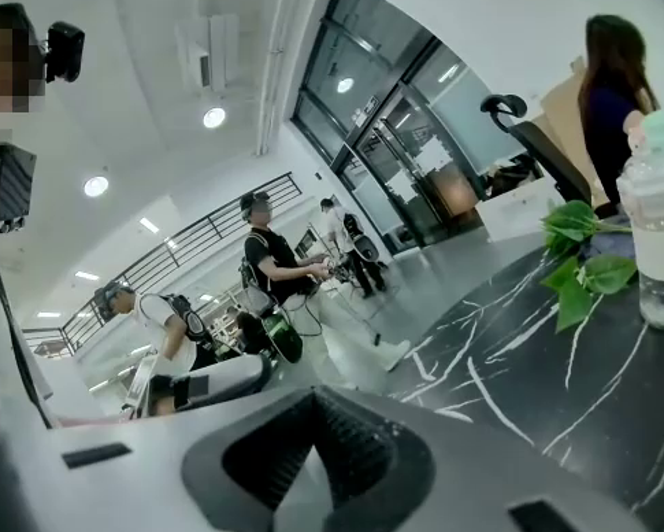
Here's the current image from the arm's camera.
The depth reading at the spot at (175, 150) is 11.9 ft.
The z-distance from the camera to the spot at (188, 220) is 14.1 ft.
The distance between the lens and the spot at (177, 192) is 13.9 ft.
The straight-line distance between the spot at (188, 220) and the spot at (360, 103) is 14.8 ft.
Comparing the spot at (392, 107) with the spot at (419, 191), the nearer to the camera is the spot at (392, 107).
